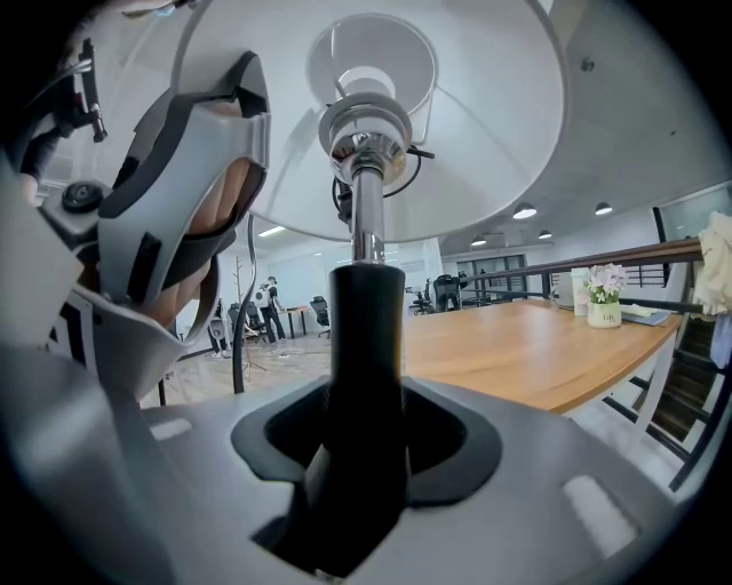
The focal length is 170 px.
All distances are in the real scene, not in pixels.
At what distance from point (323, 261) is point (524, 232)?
6633 mm

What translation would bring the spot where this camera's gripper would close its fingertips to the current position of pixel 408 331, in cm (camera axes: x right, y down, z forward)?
(19.8, 13.3, 66.0)

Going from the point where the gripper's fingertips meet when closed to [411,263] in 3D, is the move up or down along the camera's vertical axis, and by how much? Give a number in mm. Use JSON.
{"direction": "up", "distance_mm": 811}

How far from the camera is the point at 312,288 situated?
458.4cm

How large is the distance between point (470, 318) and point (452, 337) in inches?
12.74

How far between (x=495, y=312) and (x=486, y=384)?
2.405 ft

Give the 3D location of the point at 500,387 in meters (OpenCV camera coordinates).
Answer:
(0.241, 0.175, 0.243)

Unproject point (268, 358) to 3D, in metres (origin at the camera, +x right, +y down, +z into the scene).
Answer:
(-1.788, 1.214, 2.771)

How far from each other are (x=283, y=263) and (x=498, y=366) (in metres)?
5.265

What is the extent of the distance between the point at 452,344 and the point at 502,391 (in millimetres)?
292

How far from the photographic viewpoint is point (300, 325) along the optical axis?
4.525 metres

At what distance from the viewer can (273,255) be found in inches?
187.83

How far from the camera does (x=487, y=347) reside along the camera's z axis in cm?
42.5

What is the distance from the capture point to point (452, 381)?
312 millimetres

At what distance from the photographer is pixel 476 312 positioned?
911 millimetres

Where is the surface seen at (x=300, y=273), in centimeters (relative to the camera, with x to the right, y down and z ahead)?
(-186.7, -49.4, 463.9)

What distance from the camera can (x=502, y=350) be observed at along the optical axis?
0.387 metres

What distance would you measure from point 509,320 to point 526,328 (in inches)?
5.99

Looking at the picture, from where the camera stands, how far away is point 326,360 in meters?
2.464

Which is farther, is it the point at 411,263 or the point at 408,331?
the point at 411,263

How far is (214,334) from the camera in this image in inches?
117.06
